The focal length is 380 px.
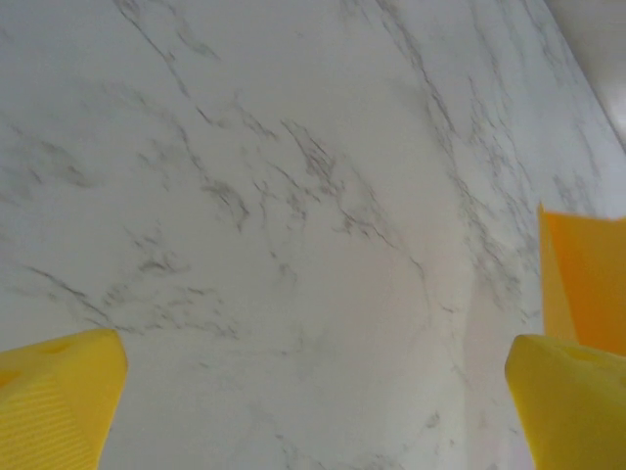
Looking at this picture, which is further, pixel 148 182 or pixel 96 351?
pixel 148 182

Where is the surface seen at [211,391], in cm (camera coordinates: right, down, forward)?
(-4.2, 6.7, 16.1)

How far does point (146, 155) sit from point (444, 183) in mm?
197

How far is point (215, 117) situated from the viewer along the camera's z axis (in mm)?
172

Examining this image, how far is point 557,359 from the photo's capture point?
0.250ft

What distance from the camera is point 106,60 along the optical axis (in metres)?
0.147

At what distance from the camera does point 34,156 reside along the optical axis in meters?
0.131

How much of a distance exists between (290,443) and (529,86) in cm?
36.9

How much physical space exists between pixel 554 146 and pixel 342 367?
32.9cm

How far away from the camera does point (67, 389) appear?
0.074m

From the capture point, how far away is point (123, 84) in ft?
0.491

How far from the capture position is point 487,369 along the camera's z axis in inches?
11.13

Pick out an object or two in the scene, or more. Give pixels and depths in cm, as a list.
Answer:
- orange plane [587,284]: 20.5 cm

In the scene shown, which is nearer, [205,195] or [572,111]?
[205,195]

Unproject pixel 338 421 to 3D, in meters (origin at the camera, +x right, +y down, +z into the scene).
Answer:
(0.014, 0.098, 0.199)

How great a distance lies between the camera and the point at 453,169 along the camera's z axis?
0.906ft

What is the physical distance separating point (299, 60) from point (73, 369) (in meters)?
0.178

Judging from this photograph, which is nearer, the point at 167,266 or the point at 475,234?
the point at 167,266
